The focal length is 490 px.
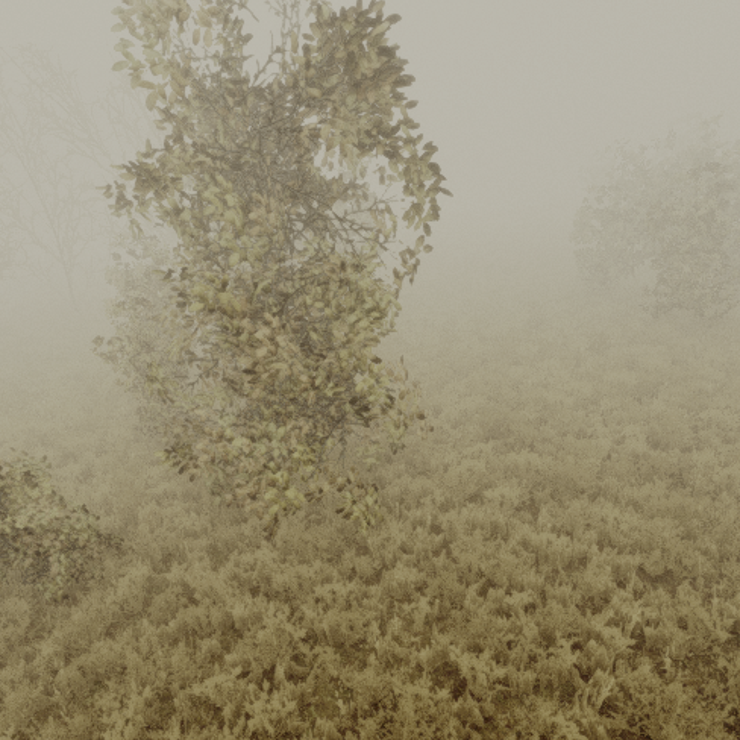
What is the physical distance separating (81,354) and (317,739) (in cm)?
1559

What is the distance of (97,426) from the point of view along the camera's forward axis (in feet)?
37.2

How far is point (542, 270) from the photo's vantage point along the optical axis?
26315mm

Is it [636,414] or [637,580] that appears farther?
[636,414]

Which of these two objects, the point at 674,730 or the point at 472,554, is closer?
the point at 674,730

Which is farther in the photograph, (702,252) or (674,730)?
(702,252)

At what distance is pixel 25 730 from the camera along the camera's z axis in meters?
4.63

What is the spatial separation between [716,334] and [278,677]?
15.8 metres

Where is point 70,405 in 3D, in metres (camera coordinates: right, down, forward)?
(-8.24, 1.00, 12.72)

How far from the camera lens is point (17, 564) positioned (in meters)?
6.00

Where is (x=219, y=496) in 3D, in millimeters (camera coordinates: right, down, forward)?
(-2480, 2089, 7628)

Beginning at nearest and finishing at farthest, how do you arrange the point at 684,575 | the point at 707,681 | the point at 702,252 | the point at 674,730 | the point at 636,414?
the point at 674,730, the point at 707,681, the point at 684,575, the point at 636,414, the point at 702,252

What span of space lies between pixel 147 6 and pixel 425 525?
7387 mm

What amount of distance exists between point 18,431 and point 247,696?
9.50 m

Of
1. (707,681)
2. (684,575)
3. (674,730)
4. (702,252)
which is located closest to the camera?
(674,730)

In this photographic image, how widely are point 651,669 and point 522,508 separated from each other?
2996 mm

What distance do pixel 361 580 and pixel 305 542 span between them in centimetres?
112

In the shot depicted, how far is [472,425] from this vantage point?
1009 centimetres

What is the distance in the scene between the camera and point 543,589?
20.8ft

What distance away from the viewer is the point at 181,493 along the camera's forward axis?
8552 mm

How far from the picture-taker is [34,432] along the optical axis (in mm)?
11363
